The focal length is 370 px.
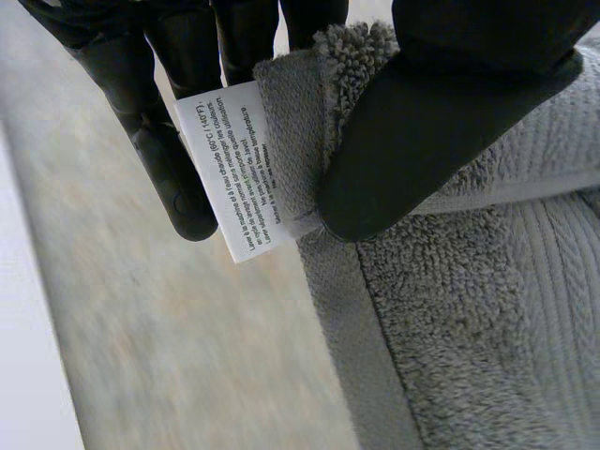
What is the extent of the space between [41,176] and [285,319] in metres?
0.44

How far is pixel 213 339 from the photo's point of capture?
0.54 m

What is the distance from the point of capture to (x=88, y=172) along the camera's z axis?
57.2 centimetres

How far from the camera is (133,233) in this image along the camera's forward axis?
55.9 cm

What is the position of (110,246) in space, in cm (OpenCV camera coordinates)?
(-28.8, 2.7, 55.4)

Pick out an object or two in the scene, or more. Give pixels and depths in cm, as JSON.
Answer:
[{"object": "white strip", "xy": [23, 395], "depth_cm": 42.1}]

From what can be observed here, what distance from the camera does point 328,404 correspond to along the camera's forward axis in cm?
52.7

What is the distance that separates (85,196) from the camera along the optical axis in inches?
22.23

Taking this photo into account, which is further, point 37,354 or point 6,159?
point 6,159

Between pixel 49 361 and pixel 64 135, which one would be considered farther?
pixel 64 135

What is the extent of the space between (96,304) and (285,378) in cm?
29.8

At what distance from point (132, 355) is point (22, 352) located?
132mm

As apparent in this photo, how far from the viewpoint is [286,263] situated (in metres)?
0.56

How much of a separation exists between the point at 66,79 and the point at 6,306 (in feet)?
1.22

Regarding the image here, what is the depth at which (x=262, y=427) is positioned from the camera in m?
0.52

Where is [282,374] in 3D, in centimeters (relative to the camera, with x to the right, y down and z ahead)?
(-2.6, 21.3, 53.3)

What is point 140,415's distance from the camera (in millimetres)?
513
